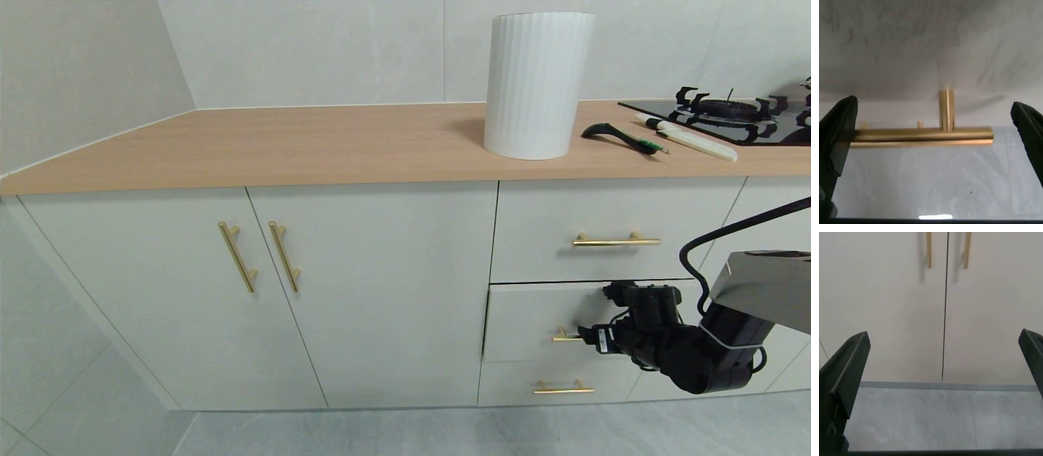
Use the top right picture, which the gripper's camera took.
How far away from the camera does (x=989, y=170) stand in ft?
1.89

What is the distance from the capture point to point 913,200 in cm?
53.4

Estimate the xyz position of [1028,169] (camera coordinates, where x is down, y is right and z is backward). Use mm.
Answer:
(164, 276, -590)

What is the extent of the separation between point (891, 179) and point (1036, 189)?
0.41 meters

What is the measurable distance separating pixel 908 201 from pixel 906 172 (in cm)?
7.6

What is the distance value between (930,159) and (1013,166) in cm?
23.9

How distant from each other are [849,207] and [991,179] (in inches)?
15.14

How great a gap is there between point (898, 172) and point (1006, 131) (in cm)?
32.7

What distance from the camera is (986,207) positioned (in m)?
0.56

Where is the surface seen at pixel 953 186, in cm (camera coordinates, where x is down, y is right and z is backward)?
(20.2, 5.9, -55.5)

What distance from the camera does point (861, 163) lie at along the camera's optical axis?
20.71 inches

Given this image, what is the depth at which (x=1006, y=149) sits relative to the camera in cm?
59.1

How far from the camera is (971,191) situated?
0.56 meters

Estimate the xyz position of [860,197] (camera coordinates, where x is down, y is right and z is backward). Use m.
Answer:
(0.221, -0.182, -0.515)

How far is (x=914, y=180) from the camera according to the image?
54.1cm

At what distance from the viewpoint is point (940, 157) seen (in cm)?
56.0

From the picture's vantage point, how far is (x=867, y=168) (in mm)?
527

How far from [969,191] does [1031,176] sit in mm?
186
